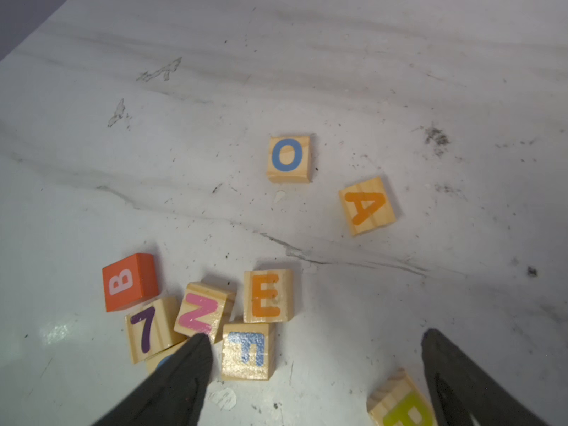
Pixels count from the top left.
**My fingers vs the block @ (367, 206): how far apart, left to right?**
right by 34 millimetres

**Would a 200 millimetres advance of the TCP along its approach vector fall short of the block @ (367, 206)? Return a boolean.**
false

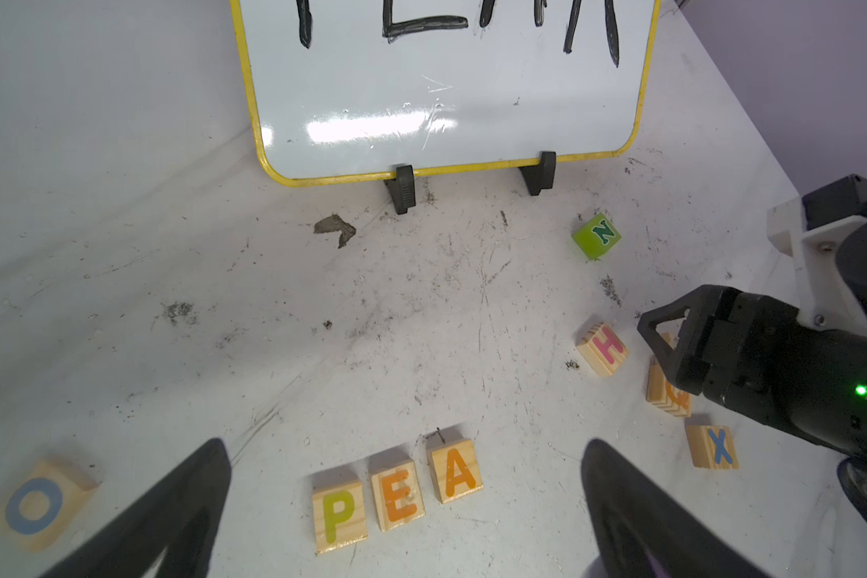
**My fingers vs the block @ (455, 468): how far apart, left to right?**
right by 30 millimetres

**Would a 180 millimetres advance of the TCP along its approach vector fall short of the block @ (455, 468)? Return a boolean.**
false

